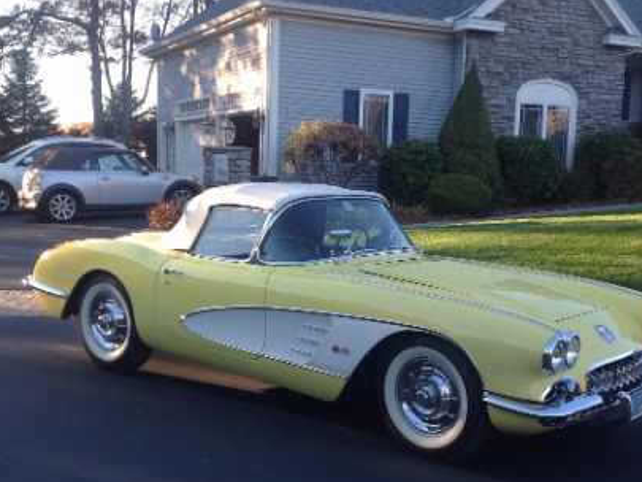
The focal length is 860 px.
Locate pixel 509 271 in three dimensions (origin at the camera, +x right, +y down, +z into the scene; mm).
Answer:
(1255, 206, 5666)

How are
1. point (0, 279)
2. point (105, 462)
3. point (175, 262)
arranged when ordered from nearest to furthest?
point (105, 462), point (175, 262), point (0, 279)

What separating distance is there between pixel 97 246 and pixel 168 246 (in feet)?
2.32

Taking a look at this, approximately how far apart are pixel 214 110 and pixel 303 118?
150 inches

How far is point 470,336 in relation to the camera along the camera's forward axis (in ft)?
14.4

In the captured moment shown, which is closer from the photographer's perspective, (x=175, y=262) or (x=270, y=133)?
(x=175, y=262)

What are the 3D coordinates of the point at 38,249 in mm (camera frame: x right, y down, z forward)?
(-4288, 135, 13160)

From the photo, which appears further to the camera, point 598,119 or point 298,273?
point 598,119

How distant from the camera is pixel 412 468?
14.8 feet

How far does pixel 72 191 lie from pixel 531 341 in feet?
48.7

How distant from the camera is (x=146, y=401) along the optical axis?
564cm

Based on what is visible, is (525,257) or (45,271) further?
(525,257)

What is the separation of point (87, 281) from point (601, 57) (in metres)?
16.6

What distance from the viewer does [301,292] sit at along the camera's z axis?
5.06 m

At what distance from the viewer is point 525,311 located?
4.54 m

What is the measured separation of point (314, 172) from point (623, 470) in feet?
42.4

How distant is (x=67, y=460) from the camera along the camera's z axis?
180 inches

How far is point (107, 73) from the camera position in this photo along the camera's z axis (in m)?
44.9

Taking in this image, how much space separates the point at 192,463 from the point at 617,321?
8.35 feet

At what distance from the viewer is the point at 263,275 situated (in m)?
5.31

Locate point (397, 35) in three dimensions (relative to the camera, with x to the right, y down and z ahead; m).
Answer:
(1.66, -4.47, 18.72)

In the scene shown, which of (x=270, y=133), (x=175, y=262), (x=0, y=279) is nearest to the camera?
(x=175, y=262)

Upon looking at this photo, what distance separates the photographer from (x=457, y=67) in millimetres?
19171
